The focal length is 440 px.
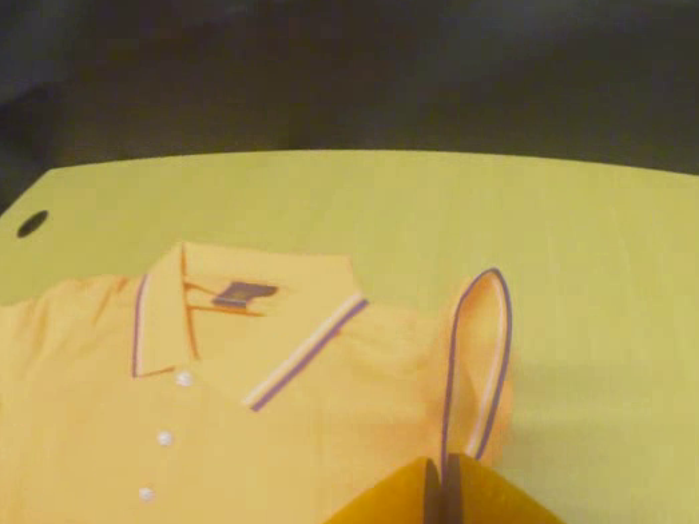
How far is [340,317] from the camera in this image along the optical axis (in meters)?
0.270

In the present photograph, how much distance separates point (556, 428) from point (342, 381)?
12.0 centimetres

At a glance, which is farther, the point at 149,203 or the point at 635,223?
the point at 149,203

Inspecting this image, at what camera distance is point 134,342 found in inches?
10.86

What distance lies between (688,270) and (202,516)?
1.212 feet

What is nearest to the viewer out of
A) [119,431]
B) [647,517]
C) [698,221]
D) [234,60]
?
[647,517]

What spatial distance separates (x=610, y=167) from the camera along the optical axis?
370 mm

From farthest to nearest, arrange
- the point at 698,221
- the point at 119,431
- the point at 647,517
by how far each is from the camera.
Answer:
the point at 698,221 > the point at 119,431 > the point at 647,517

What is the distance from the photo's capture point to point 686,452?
162mm

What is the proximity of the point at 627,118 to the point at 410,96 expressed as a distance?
0.677ft

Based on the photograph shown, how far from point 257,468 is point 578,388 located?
0.596ft

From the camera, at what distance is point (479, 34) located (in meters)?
0.320

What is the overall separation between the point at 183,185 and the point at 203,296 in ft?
0.701

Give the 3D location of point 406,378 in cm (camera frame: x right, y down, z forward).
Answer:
(3.1, 7.3, 23.4)

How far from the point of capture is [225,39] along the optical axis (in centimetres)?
37.5

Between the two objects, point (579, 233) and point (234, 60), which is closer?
point (579, 233)

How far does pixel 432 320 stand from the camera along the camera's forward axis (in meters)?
0.265

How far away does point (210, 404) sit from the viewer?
9.14 inches

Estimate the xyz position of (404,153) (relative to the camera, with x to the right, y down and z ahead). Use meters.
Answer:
(0.053, -0.128, 0.439)

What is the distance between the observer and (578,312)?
251 mm

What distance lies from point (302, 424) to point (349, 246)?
16.3 cm

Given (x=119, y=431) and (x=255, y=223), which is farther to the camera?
(x=255, y=223)

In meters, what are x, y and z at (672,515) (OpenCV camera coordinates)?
(0.155, 0.141, 0.138)
